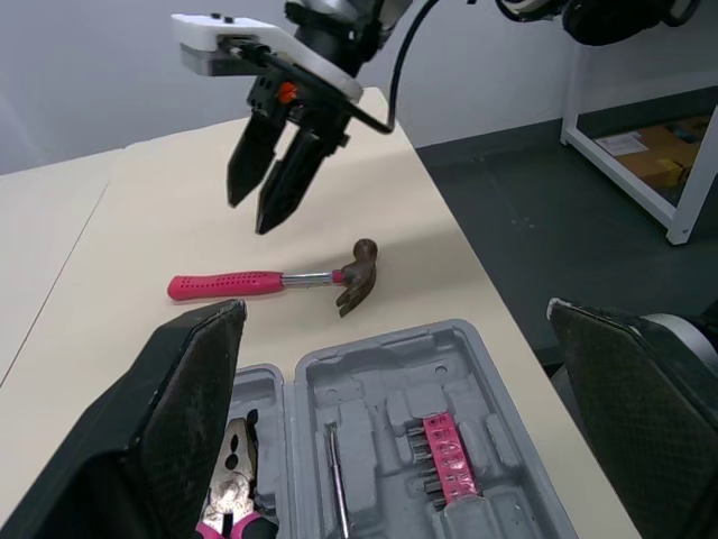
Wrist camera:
the spot at pixel [603, 426] depth from viewpoint: 0.08 meters.
spatial distance the spot at pixel [419, 376] to the spot at pixel [182, 318]: 0.21 meters.
the spot at pixel [110, 170] distance from viewpoint: 0.61 meters.
the spot at pixel [669, 236] distance from lens: 1.31 meters.
nearer the camera, the spot at pixel [423, 331] or the spot at pixel [182, 318]: The spot at pixel [182, 318].
